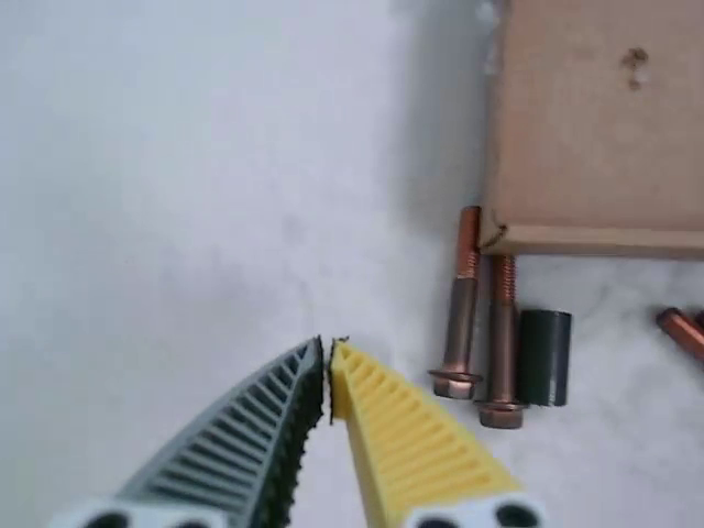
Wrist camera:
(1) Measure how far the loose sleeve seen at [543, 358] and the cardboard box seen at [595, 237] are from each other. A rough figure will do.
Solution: Roughly 5 cm in a straight line.
